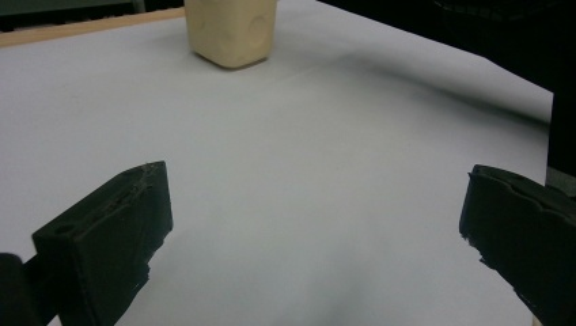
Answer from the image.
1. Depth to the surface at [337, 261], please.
17.8 cm.
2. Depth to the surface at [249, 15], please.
30.7 cm.
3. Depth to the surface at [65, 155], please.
20.9 cm.
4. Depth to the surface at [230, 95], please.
30.1 cm.
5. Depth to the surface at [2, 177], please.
18.8 cm.
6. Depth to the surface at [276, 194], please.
21.0 cm.
